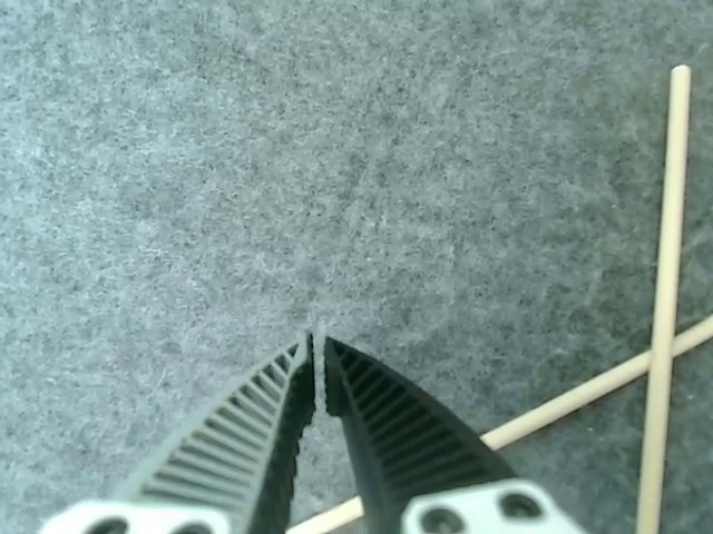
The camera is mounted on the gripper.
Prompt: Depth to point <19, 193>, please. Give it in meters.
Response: About 0.172 meters.

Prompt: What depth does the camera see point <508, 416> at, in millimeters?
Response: About 164 millimeters.

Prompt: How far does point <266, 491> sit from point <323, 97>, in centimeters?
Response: About 13.1 centimeters.

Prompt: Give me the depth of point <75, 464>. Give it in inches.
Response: About 6.5 inches.

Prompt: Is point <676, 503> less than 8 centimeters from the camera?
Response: Nope.

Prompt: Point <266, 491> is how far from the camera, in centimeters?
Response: About 8.0 centimeters.

